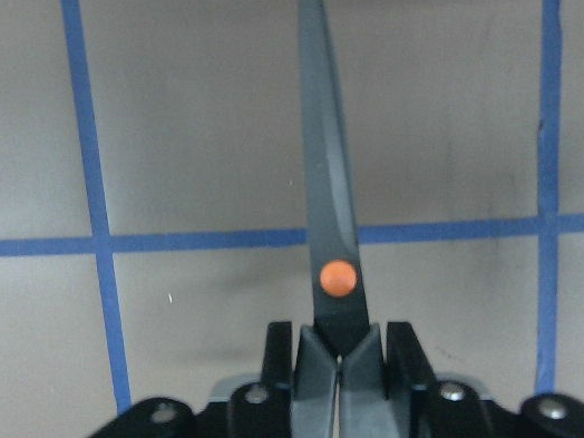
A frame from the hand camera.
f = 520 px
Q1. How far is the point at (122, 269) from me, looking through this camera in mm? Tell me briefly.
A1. Depth: 291 mm.

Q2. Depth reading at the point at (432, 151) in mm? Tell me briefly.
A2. Somewhere near 267 mm.

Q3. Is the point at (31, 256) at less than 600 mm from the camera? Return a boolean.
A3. true

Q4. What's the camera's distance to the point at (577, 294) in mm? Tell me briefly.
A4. The point at (577, 294) sits about 269 mm away.

